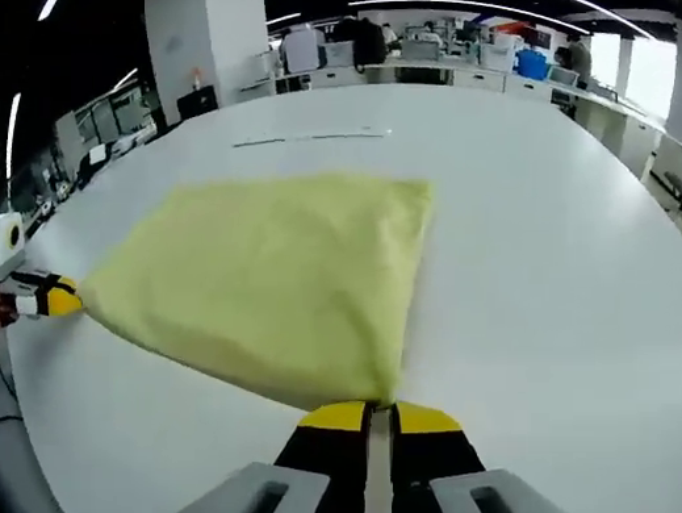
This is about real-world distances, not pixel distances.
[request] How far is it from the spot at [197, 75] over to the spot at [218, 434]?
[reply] 3051mm
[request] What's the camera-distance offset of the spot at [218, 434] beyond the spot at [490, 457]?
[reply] 28mm
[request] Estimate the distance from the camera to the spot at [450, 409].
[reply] 108mm
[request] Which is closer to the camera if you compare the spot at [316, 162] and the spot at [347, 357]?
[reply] the spot at [347, 357]
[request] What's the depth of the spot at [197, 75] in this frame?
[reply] 2063mm
